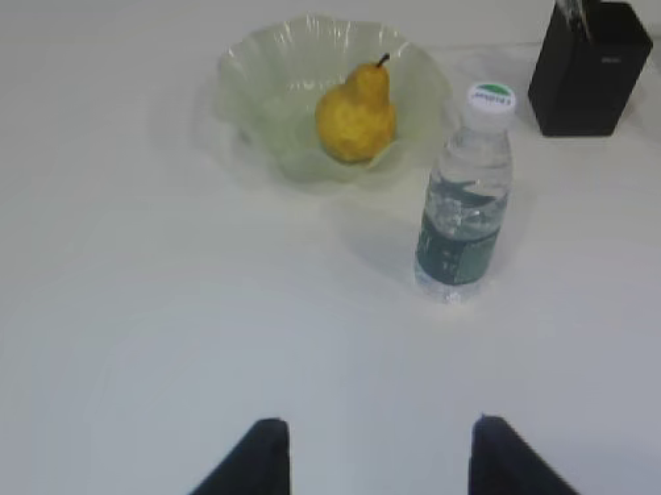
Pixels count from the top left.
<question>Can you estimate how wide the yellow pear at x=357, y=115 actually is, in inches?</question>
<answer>2.8 inches.</answer>
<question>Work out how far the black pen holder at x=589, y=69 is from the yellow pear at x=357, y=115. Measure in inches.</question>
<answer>8.3 inches.</answer>
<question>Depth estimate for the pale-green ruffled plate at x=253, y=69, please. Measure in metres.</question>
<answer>0.602 metres.</answer>
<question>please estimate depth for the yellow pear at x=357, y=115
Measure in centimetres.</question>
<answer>55.2 centimetres.</answer>
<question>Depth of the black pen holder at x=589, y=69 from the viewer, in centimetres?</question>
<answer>57.8 centimetres.</answer>
